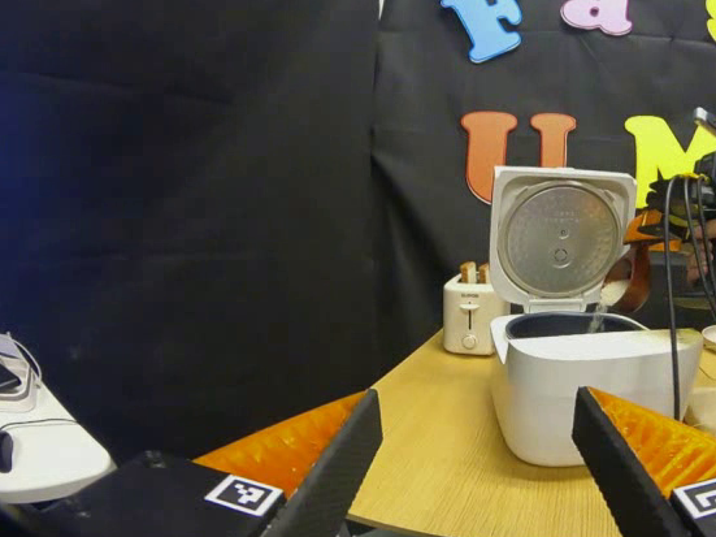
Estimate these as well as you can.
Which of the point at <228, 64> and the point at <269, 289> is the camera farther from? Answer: Ranking the point at <228, 64> and the point at <269, 289> by depth, the farther comes out as the point at <269, 289>.
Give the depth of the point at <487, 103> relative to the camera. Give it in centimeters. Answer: The camera sees the point at <487, 103> at a depth of 105 cm.
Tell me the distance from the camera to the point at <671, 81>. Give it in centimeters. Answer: The distance from the camera to the point at <671, 81> is 80 cm.
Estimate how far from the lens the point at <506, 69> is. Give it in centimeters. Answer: The camera is separated from the point at <506, 69> by 102 cm.
